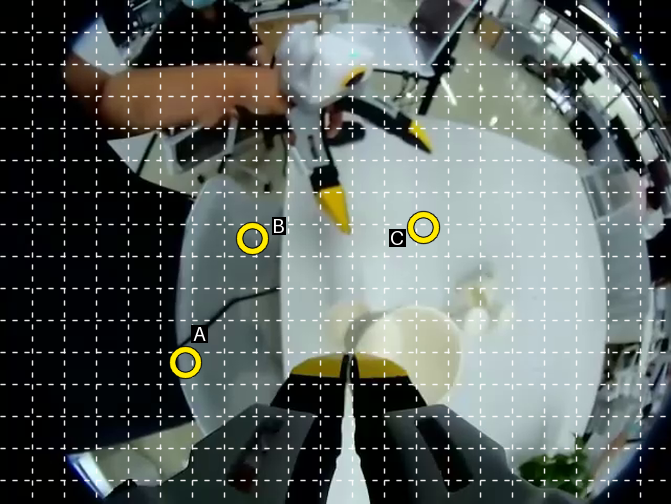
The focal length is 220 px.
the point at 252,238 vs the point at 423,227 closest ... point at 252,238
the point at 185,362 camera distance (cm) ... 21.9
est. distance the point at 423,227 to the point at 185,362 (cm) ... 47.3
